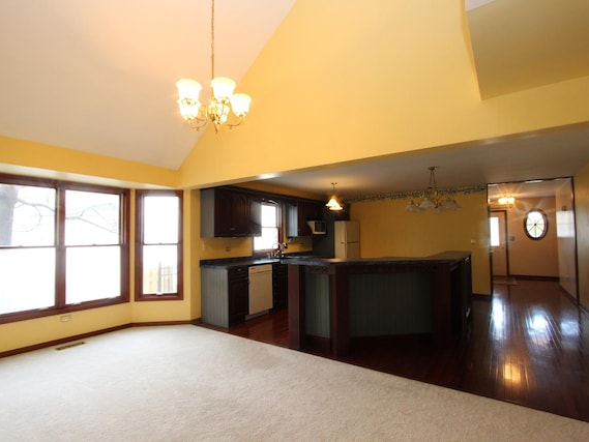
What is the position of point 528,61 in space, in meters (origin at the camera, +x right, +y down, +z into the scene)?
(1.59, -1.09, 2.19)

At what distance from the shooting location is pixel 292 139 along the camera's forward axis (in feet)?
12.3

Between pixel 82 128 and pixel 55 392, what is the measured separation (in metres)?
2.87

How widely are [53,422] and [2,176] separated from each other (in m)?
3.06

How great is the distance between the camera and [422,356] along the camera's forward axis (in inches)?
146

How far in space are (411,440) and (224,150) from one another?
3.84 m

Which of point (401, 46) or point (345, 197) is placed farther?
point (345, 197)

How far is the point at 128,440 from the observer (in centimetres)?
214

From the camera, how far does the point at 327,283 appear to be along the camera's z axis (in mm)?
3914

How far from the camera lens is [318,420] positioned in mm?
2412

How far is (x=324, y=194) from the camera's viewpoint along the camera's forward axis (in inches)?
317

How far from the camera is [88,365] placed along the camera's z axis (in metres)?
3.38

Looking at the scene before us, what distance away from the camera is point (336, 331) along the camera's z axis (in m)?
3.73

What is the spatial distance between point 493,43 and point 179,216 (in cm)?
459

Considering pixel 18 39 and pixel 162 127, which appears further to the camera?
pixel 162 127

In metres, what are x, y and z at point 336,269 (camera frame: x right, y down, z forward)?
(0.50, 0.59, 3.77)

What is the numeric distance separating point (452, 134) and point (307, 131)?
4.96ft

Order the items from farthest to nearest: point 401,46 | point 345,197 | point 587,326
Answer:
point 345,197 → point 587,326 → point 401,46

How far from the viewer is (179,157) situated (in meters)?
4.84

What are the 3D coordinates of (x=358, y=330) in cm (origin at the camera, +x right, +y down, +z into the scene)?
(81, 140, 401)

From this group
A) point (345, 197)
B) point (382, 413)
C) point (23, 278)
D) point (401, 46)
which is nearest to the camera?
point (382, 413)

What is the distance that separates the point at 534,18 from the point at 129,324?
19.0ft

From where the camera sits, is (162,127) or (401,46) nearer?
(401,46)
